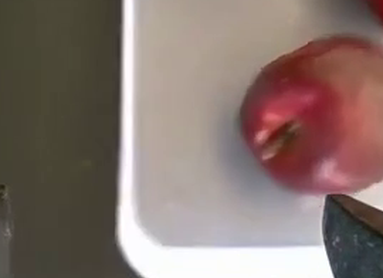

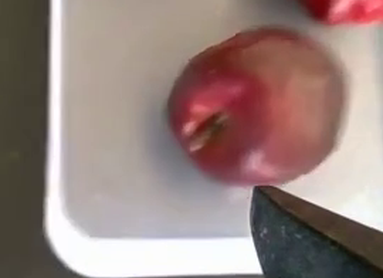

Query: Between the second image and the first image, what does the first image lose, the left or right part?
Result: right
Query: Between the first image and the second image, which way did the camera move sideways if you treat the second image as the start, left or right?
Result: left
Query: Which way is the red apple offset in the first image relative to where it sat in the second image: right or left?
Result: right
